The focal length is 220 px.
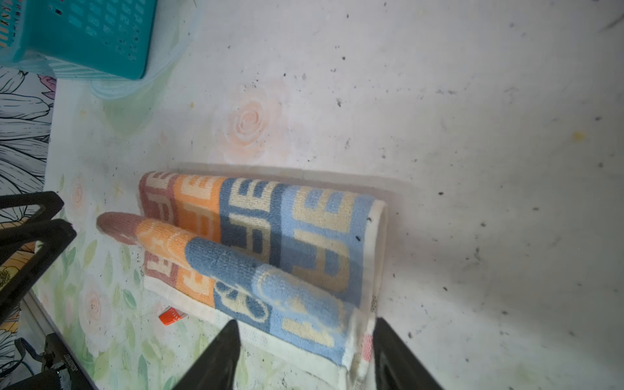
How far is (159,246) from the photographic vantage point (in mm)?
181

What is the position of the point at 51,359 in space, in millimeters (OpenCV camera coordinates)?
(-431, 243, 366)

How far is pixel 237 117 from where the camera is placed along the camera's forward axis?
8.26 inches

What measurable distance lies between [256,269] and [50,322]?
0.55 m

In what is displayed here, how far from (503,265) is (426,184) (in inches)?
2.19

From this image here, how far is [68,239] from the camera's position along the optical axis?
0.511 feet

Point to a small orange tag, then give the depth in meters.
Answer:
(172, 315), 0.235 meters

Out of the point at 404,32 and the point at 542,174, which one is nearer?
the point at 542,174

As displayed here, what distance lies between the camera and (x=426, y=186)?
0.14 meters

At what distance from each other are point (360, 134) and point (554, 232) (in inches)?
4.46

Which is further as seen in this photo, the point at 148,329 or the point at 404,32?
the point at 148,329

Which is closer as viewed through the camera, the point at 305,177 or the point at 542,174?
the point at 542,174

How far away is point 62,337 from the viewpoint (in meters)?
0.39

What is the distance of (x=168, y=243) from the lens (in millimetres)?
174

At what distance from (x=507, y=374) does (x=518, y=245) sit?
6.4 centimetres

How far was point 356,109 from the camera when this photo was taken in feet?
0.51

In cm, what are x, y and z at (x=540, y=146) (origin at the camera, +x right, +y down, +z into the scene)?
(12.0, -2.8, 11.2)

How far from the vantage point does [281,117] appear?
18.7 cm
